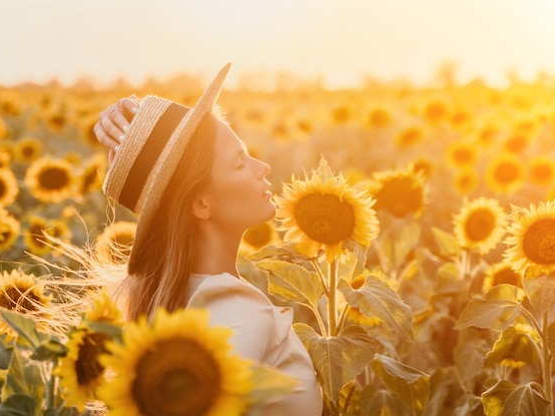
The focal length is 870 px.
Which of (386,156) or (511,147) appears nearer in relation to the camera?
(511,147)

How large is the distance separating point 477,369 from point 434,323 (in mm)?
661

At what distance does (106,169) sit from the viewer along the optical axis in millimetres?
7729

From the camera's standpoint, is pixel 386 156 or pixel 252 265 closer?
pixel 252 265

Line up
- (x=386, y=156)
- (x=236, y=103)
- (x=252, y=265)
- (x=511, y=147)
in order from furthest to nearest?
(x=236, y=103) > (x=386, y=156) > (x=511, y=147) > (x=252, y=265)

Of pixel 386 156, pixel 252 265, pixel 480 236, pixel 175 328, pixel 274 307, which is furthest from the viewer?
pixel 386 156

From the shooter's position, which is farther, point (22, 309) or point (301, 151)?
point (301, 151)

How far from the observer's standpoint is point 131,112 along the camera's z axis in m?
2.44

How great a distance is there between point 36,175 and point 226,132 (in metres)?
3.77

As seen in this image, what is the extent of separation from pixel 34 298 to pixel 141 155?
53 cm

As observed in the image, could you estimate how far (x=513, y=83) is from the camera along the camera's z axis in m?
10.8

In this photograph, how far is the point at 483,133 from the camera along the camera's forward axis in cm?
713

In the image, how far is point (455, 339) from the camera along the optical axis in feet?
13.7

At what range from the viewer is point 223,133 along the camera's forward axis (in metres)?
2.34

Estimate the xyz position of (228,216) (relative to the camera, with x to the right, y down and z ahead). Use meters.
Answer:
(-0.13, 0.02, 2.30)

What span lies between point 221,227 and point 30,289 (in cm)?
51

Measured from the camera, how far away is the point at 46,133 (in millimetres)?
9744

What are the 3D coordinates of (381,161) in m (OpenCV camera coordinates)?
(0.99, -0.44, 8.28)

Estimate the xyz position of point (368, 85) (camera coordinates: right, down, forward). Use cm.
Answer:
(247, -333, 2370)

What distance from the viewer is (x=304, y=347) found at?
2.27 m

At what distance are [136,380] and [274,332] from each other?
0.77 metres

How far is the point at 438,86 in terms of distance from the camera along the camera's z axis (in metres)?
15.1

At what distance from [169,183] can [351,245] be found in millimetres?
511
